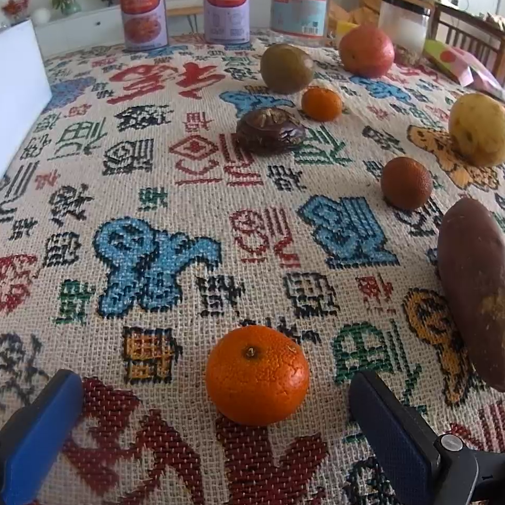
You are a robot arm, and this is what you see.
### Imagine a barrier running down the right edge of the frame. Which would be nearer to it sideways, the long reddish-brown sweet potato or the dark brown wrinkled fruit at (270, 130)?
the long reddish-brown sweet potato

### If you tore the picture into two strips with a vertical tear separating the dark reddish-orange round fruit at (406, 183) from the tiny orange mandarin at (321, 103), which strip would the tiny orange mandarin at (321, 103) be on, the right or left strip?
left

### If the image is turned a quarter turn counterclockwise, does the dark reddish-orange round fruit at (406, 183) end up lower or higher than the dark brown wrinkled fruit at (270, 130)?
higher

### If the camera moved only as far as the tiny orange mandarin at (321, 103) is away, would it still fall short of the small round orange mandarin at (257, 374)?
no

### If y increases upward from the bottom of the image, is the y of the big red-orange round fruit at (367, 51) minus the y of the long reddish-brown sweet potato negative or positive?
positive

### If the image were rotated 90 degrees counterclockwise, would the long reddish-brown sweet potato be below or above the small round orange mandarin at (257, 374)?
above

